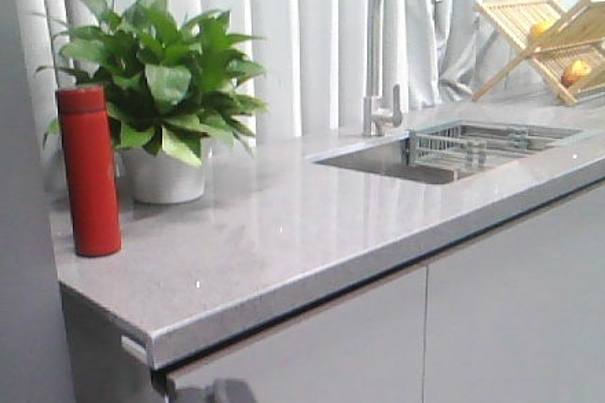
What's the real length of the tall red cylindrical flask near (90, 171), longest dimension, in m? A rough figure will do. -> around 0.24m
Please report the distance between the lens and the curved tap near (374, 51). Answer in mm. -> around 1742mm
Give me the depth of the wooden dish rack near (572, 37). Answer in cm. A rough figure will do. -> around 193cm
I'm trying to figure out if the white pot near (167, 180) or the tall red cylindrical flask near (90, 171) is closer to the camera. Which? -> the tall red cylindrical flask
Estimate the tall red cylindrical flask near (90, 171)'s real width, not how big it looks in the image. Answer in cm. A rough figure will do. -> around 6cm
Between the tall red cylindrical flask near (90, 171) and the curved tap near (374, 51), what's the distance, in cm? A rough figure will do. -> around 109cm
